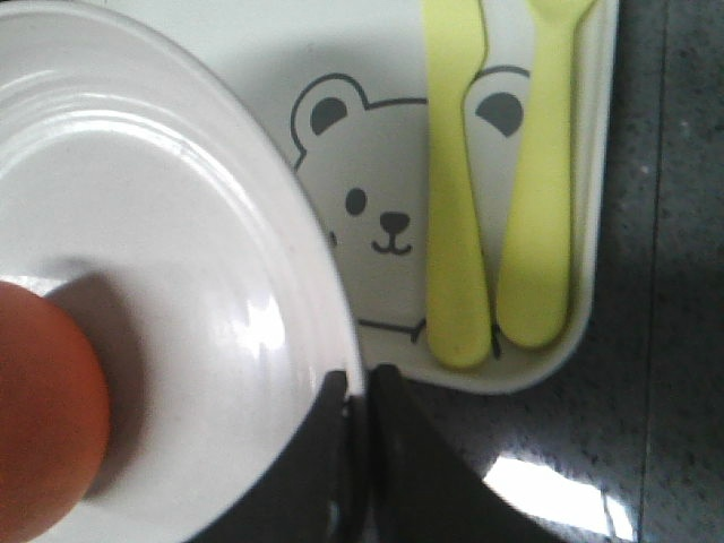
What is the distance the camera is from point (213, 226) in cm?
14.6

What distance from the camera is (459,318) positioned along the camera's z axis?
191 mm

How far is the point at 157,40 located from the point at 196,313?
7.0 cm

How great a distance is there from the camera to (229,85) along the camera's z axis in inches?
9.86

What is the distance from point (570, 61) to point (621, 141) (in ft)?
0.103

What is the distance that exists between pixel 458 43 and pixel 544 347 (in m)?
0.113

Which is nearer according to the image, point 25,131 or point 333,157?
point 25,131

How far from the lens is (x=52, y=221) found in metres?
0.165

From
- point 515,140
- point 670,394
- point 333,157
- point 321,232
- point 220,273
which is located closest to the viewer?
point 321,232

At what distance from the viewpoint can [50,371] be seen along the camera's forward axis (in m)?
0.141

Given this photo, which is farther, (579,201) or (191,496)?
(579,201)

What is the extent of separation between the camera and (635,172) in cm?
18.2

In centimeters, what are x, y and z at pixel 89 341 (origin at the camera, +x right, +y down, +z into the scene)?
(-7.8, 2.4, 16.3)

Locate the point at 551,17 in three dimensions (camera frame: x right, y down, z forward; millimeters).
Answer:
(65, -81, 189)

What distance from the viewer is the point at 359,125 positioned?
0.727 feet

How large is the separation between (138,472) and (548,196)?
0.491 feet

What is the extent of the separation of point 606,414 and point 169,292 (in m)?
0.138

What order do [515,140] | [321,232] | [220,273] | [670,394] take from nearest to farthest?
[321,232], [220,273], [670,394], [515,140]

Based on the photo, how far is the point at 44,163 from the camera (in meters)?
0.165

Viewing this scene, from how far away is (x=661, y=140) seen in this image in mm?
180

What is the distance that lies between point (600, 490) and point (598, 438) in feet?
0.052

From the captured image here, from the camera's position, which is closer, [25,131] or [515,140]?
[25,131]

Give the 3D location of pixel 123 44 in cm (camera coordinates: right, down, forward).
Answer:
(-5.9, -5.4, 14.1)
